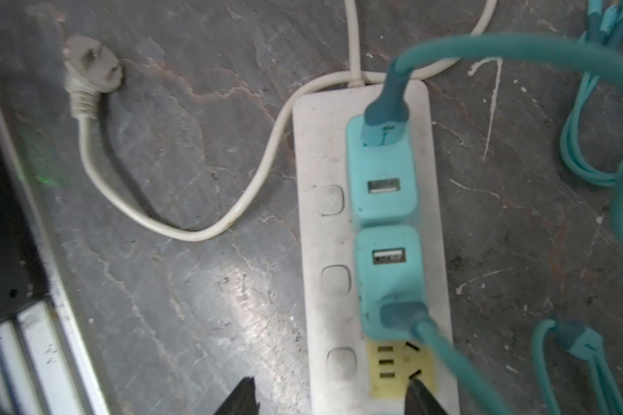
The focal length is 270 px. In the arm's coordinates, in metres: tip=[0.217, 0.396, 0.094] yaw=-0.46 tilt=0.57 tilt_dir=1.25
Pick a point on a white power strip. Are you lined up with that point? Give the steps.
White power strip: pixel (346, 408)
Spot straight below the gripper: (338, 345)
Offset right in the picture ~ 0.005 m
Offset up in the picture ~ -0.030 m
Picture right, in the arm's axes = (cos(yaw), sin(yaw)) = (cos(-0.46), sin(-0.46)) = (0.896, -0.444)
Picture up, in the arm's axes = (-sin(yaw), cos(yaw)) = (0.444, 0.896)
Move = offset right * picture right + offset up * picture up = 0.005 * (0.896, -0.444) + (-0.030) * (0.444, 0.896) = (-0.009, -0.029) m
Target = tip + move = (0.217, 0.396) + (-0.009, -0.029) = (0.208, 0.367) m
Distance to move = sqrt((-0.009)**2 + (-0.029)**2) = 0.030 m
Lined up (within 0.02 m)? 0.030 >= 0.02, so no
